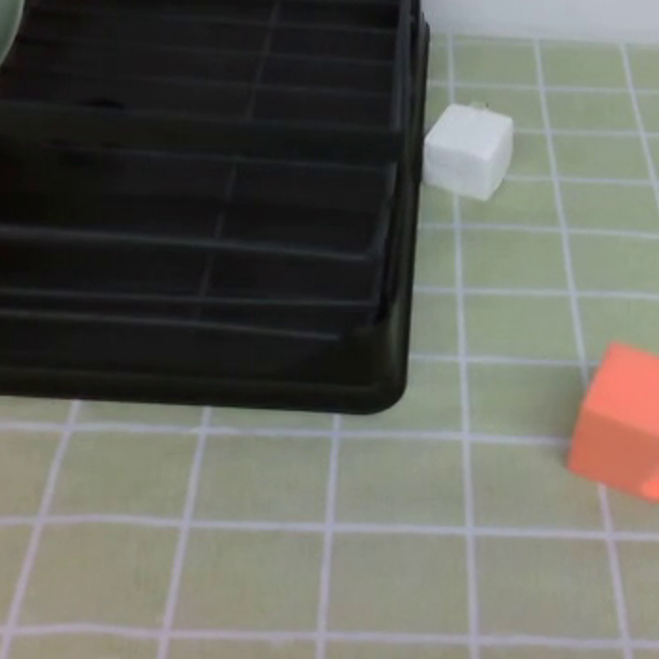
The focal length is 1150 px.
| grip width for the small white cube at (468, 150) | 4.5 cm. |
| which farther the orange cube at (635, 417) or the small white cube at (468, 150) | The small white cube. |
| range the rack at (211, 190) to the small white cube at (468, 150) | 12.6 cm. |
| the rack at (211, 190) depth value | 55.1 cm. |
